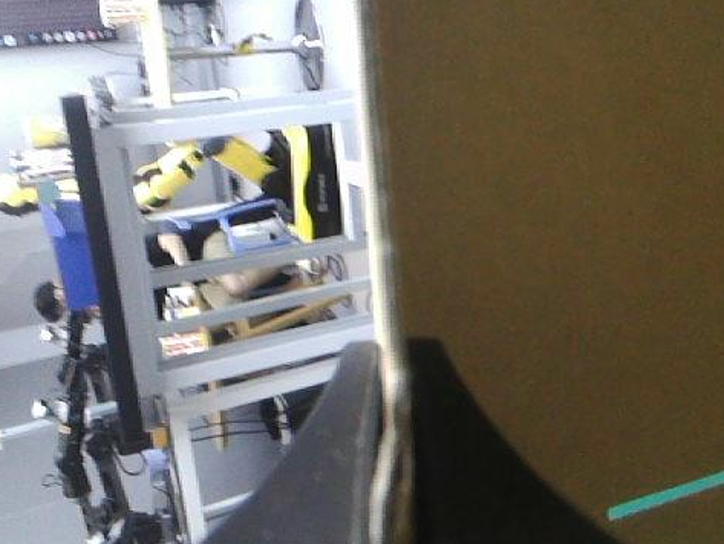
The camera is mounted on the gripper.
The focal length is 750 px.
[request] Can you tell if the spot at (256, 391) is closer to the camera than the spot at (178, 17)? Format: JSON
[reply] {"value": true}
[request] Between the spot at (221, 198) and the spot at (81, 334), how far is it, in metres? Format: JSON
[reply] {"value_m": 3.21}
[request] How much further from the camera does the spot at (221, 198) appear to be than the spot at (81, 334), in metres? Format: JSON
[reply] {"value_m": 3.13}
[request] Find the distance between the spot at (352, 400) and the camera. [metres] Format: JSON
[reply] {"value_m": 0.10}
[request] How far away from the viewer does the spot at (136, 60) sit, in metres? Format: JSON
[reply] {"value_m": 5.15}
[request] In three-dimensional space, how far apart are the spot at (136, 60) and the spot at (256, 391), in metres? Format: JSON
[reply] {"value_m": 3.69}
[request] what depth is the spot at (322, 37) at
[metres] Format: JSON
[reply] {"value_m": 3.27}
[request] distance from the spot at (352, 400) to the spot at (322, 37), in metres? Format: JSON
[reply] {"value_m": 3.35}
